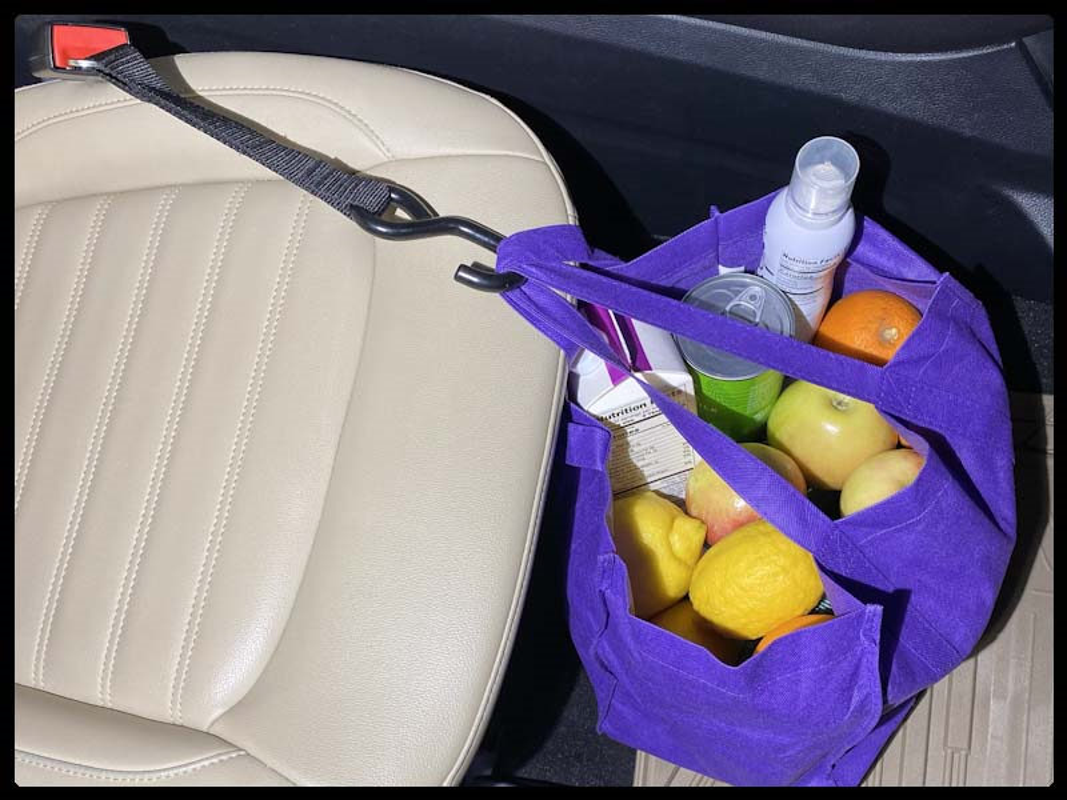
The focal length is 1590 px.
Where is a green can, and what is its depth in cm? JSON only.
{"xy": [728, 372], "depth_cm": 93.0}
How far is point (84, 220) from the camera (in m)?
1.00
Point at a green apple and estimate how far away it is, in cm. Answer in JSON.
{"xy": [827, 432], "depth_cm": 96.2}
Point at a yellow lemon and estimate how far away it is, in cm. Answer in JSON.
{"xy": [754, 582], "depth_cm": 93.0}
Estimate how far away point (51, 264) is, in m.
1.00
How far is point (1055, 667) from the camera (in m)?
1.12
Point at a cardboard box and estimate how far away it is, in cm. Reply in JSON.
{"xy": [634, 408], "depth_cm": 97.1}
